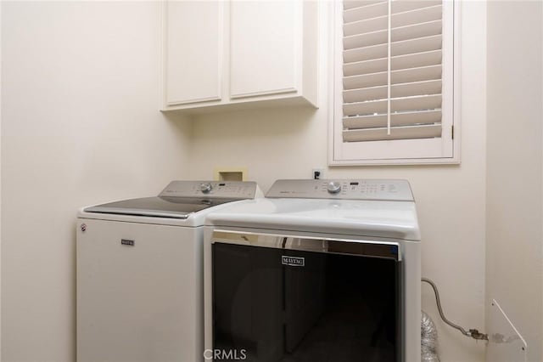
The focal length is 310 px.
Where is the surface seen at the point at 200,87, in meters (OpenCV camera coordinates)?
(-0.39, -0.52, 1.68)

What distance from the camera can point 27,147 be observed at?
3.73ft

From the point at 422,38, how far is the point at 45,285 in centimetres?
201

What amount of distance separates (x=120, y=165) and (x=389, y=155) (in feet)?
4.49

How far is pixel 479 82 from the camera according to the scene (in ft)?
4.79

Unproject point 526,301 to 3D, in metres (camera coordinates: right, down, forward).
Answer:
(0.78, 0.37, 0.94)

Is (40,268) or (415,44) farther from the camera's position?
(415,44)

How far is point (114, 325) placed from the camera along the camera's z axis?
1.22 metres

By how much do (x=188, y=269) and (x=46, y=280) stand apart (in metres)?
0.63

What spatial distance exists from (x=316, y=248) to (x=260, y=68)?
102 centimetres

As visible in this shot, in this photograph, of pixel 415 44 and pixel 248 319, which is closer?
pixel 248 319

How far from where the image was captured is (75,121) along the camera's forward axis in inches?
51.5

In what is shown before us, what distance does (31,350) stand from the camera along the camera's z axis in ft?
3.84

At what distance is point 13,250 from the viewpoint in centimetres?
110

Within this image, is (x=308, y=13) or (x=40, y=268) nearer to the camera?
(x=40, y=268)

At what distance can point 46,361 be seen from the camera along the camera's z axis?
123 cm

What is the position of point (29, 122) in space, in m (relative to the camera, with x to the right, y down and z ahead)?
(-0.91, -0.22, 1.14)

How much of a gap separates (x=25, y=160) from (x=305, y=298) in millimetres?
1120

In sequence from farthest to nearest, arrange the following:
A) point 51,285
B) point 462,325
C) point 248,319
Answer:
point 462,325
point 51,285
point 248,319

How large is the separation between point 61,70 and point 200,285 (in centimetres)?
103

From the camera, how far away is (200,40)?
167cm

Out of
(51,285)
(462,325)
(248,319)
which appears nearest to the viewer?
(248,319)

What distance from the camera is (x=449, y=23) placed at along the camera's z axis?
149cm
